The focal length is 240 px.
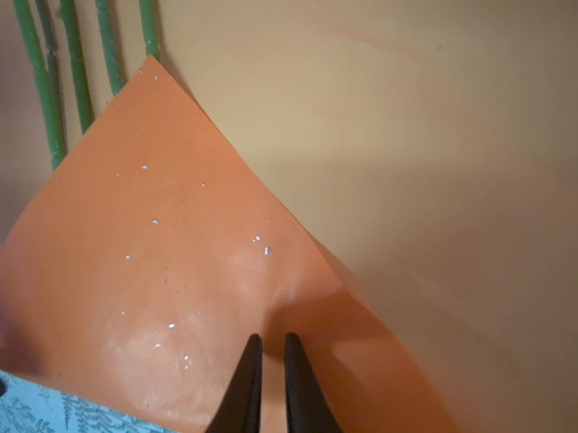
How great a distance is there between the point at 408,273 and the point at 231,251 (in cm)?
6.5

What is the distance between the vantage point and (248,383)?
70 mm

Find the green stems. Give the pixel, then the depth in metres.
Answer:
(77, 75), 0.116 metres

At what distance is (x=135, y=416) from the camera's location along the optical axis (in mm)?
130

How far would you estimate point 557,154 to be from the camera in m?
0.067

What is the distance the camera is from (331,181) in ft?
0.279

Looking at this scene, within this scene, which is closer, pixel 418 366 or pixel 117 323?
pixel 418 366

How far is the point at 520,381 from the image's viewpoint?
76mm

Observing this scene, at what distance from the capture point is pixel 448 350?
0.081 m

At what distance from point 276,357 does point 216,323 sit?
0.097 feet

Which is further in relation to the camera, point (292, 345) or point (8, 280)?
point (8, 280)

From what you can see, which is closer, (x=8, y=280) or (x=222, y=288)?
(x=222, y=288)

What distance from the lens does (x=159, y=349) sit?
116 mm

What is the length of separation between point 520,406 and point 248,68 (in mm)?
133

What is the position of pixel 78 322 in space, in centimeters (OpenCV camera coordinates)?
(-11.7, 5.5, 12.7)

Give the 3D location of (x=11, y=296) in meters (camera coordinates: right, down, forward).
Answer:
(-0.160, 0.043, 0.130)

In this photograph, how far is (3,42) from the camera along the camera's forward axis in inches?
5.32

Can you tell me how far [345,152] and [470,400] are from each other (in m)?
0.083
